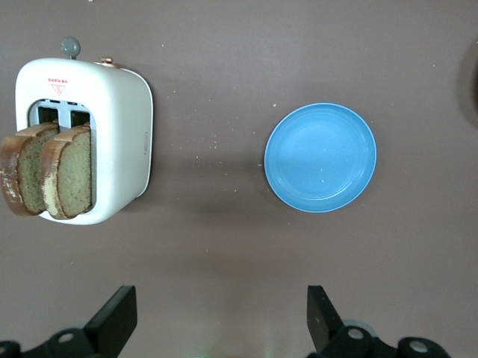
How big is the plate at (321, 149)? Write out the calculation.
Actual size ≈ 19.9 cm
Edge pixels: (264, 157), (376, 157)
Size in the image = 376 - 264 = 112 px
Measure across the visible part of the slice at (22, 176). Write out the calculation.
Actual size ≈ 10.4 cm
Edge pixels: (17, 213), (31, 126)
Size in the image = √((31 - 17)² + (213 - 126)²) = 88 px
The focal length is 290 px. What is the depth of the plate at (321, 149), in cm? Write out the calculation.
Distance = focal length × actual size / size in the image = 290 × 19.9 / 112 = 51.5 cm
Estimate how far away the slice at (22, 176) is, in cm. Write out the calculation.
Distance = focal length × actual size / size in the image = 290 × 10.4 / 88 = 34.3 cm
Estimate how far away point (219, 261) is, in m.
0.599
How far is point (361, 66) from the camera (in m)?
0.494
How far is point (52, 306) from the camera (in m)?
0.639
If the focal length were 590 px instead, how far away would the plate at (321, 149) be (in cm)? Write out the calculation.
Distance = focal length × actual size / size in the image = 590 × 19.9 / 112 = 104.8 cm
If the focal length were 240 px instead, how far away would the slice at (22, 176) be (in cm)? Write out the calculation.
Distance = focal length × actual size / size in the image = 240 × 10.4 / 88 = 28.4 cm
